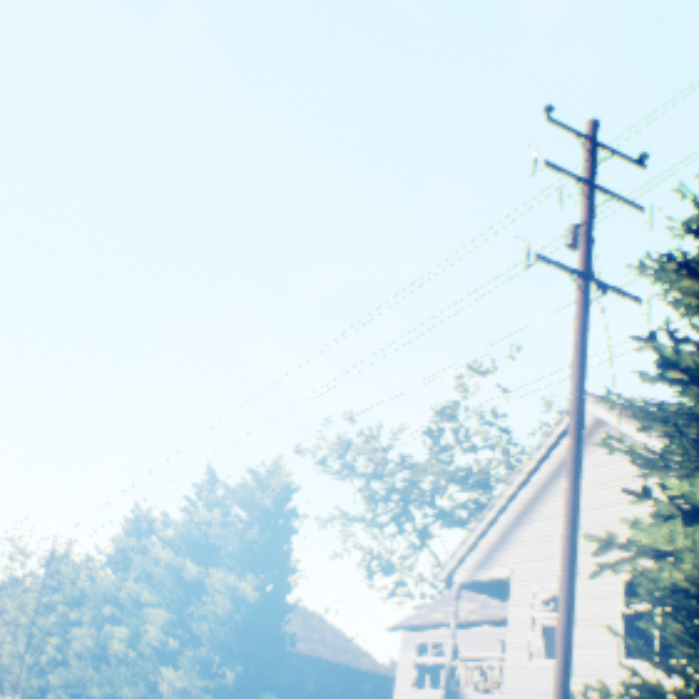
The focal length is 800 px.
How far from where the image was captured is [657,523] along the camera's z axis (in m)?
12.5

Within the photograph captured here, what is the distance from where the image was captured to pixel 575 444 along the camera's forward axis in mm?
12043

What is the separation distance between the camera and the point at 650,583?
11274mm

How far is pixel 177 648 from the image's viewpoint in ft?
92.1

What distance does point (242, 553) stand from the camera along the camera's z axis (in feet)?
86.2

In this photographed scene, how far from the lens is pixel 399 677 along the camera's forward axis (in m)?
33.6

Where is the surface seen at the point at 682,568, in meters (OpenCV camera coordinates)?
(3.96, 2.81, 10.67)

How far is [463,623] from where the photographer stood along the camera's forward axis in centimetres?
3087

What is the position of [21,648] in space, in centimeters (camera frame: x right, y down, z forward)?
(-2468, 2266, 5418)

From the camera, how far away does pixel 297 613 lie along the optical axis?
64350mm

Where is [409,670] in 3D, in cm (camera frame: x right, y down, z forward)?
(234, 1361, 3319)

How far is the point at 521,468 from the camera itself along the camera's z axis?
23.5 metres
